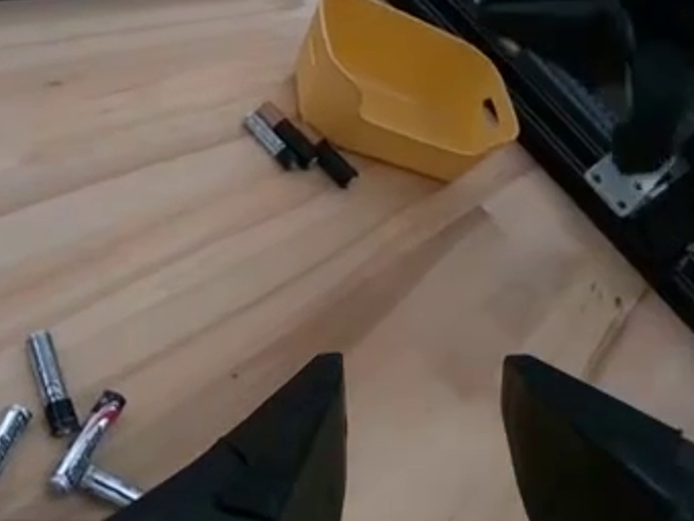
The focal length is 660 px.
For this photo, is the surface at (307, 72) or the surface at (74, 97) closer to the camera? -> the surface at (74, 97)
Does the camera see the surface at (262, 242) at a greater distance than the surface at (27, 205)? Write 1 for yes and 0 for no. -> 1
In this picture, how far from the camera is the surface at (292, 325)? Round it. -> 35 centimetres
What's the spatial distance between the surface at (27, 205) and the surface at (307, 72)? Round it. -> 20 centimetres
